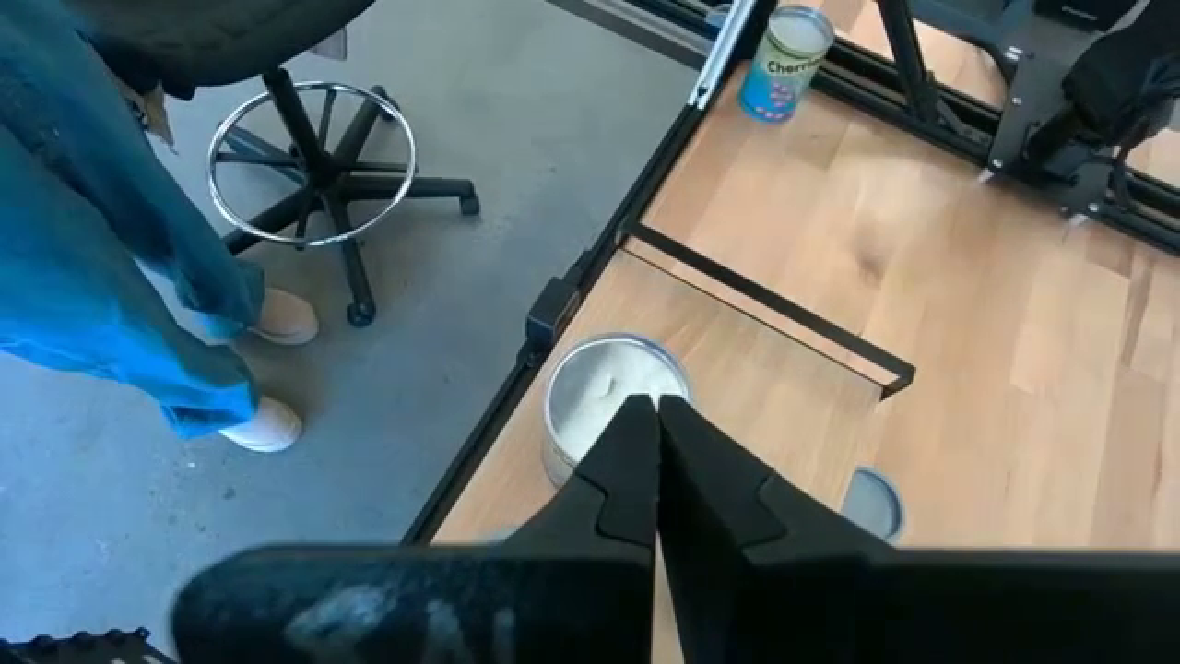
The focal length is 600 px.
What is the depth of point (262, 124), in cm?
142.3
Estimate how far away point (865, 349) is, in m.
0.356
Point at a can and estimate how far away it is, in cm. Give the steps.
Pixel: (801, 34)
Opposite edges: (757, 50), (811, 77)
Span in pixels = √((811 − 757)² + (77 − 50)²) = 60 px
True span ≈ 6.2 cm
Distance = focal length × true span ÷ span in pixels = 600 × 6.2 ÷ 60 = 62.0 cm
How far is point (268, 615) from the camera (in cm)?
3.4
